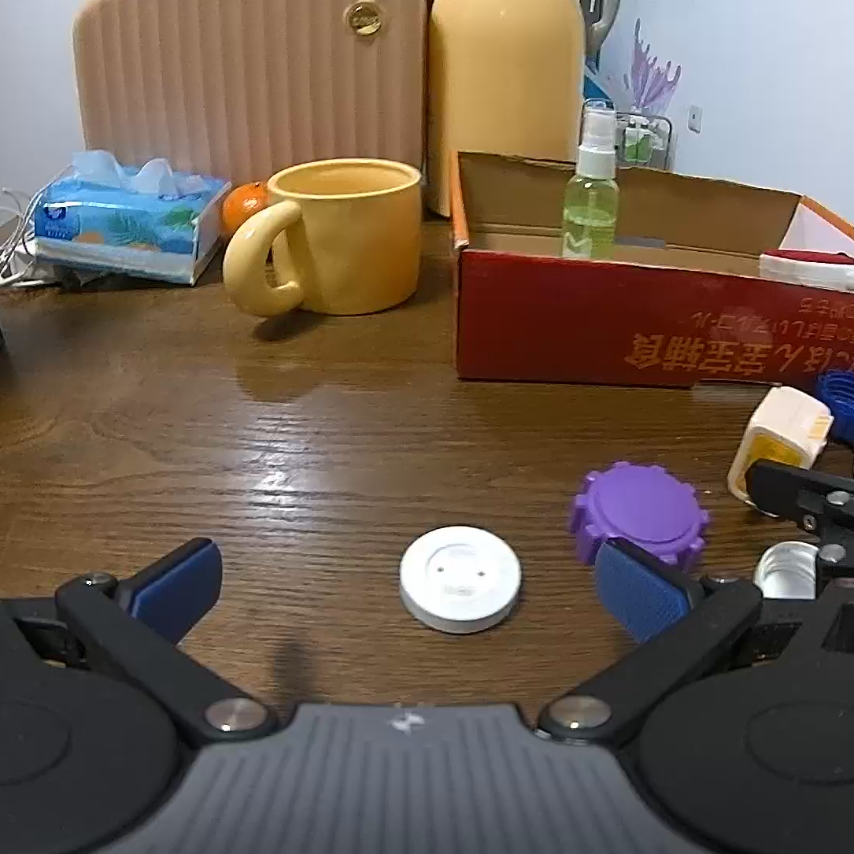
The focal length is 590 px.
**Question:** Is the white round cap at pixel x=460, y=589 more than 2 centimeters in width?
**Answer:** Yes

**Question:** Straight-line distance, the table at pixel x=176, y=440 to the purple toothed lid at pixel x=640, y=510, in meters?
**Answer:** 0.202 meters

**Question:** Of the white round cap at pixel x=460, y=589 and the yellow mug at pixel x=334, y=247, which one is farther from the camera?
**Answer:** The yellow mug

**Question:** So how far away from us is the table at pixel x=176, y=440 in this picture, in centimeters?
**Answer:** 25.8 centimeters

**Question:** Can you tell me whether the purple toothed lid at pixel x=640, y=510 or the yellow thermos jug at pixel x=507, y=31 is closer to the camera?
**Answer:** The purple toothed lid

